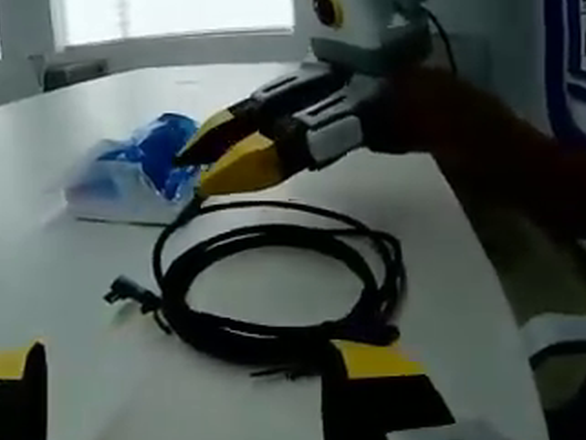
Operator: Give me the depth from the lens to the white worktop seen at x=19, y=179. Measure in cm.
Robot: 35.5 cm
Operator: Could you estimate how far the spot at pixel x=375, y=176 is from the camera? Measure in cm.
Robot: 38.0 cm
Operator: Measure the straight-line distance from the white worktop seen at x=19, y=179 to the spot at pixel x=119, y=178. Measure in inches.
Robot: 7.8 in
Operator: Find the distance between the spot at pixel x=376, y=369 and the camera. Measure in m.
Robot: 0.100 m
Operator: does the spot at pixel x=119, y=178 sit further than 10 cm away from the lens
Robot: Yes
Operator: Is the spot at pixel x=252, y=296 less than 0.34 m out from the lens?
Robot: Yes
